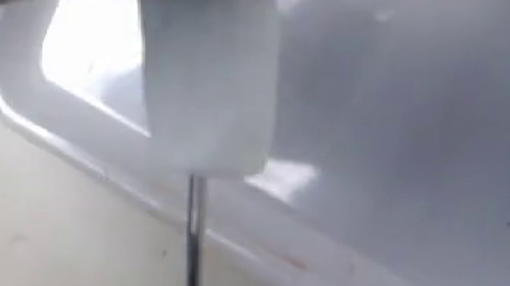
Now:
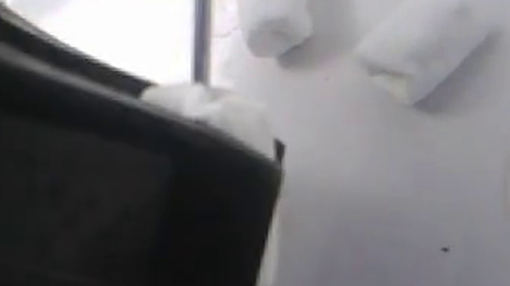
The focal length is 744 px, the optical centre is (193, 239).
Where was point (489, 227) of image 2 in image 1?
out of view
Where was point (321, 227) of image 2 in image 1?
[449, 128]
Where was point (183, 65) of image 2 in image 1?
out of view
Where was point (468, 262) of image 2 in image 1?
out of view
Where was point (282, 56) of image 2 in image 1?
out of view
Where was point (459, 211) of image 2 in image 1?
out of view
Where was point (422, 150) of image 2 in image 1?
out of view
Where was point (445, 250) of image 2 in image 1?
out of view
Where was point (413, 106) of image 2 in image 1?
out of view
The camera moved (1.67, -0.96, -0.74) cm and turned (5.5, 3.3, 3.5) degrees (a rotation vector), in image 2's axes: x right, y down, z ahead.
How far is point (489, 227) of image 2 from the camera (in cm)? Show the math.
Same point in image 1: out of view, so can't triangulate
Depth ~ 17.6 cm
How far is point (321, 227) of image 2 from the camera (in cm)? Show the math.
Same point in image 1: (449, 128)
Lens distortion: small
Corrected for the turn = (449, 128) rotated by (-5.5, -3.3, -3.5) degrees = (395, 188)
Parallax in x = 395 - 321 = 74 px
Pixels from centre = 395 - 193 = 202 px
Depth = (focal length * move right - pixels from centre * move ahead) / parallax = (744 * 1.67 - 202 * (-0.74)) / 74 = (1242.48 - (-149.48)) / 74 = 1391.96 / 74 = 18.8 cm
